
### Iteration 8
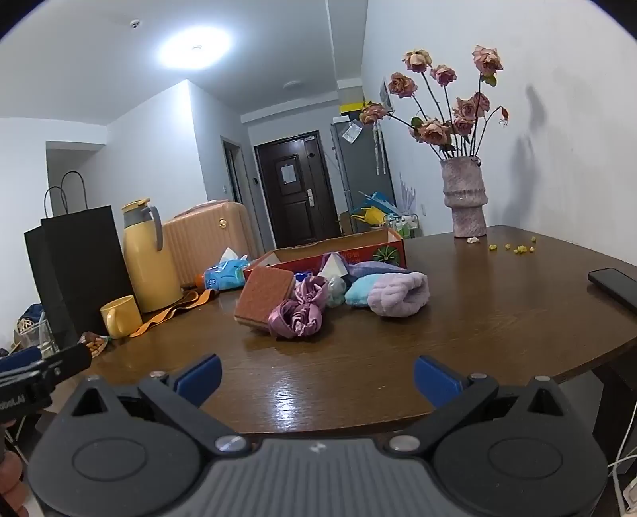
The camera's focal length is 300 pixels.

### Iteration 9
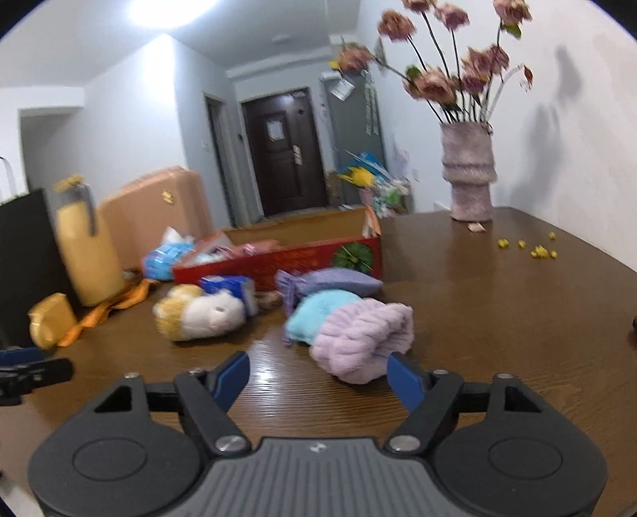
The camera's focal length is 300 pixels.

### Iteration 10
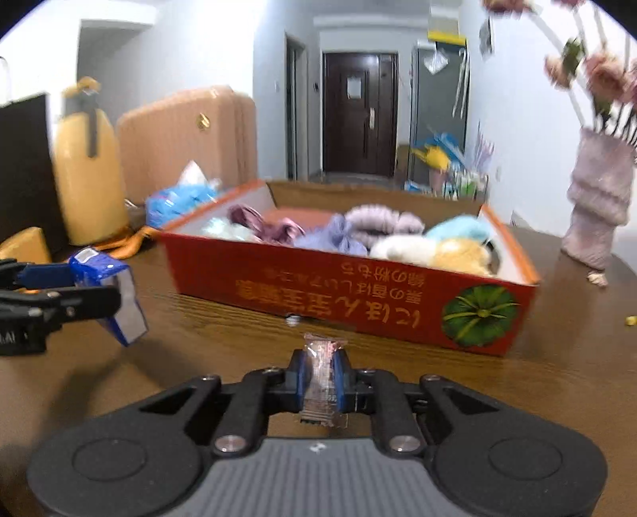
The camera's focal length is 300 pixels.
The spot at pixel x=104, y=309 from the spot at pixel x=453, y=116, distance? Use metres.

3.10 meters

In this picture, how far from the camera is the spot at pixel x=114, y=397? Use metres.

0.17 meters

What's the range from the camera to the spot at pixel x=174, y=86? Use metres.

2.35 meters

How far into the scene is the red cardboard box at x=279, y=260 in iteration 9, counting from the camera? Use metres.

0.41 meters

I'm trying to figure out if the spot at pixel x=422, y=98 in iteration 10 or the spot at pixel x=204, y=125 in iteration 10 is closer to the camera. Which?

the spot at pixel x=204, y=125 in iteration 10

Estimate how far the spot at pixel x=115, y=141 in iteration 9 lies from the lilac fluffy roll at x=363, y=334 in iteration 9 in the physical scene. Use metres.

3.61 meters

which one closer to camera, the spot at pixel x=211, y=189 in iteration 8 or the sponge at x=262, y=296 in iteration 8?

the sponge at x=262, y=296 in iteration 8

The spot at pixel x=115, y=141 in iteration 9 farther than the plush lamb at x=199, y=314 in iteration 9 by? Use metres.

2.10 meters

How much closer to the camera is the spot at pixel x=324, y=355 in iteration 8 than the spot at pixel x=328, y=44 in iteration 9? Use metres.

2.99 meters

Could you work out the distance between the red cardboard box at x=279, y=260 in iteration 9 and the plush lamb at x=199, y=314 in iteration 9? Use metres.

0.13 meters

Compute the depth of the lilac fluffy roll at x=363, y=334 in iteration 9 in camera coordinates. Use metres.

0.23 meters

